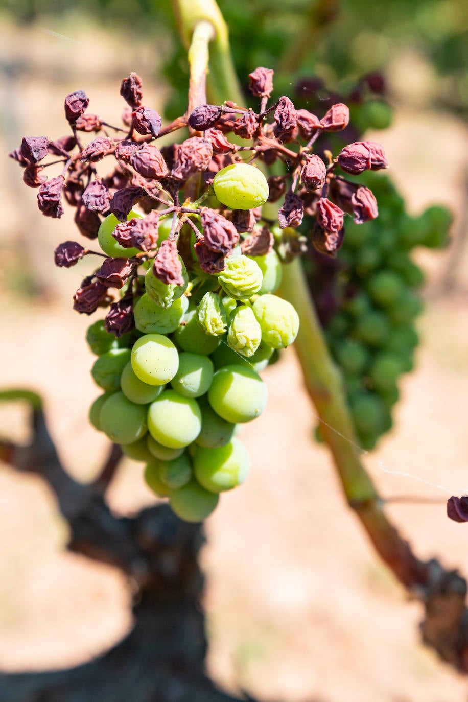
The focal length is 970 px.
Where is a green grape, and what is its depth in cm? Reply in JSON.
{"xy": [174, 420], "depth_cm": 28.8}
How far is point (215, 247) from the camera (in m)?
0.25
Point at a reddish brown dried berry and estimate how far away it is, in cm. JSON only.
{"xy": [218, 232], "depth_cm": 24.9}
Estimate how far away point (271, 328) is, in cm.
27.5
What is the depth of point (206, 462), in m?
0.32
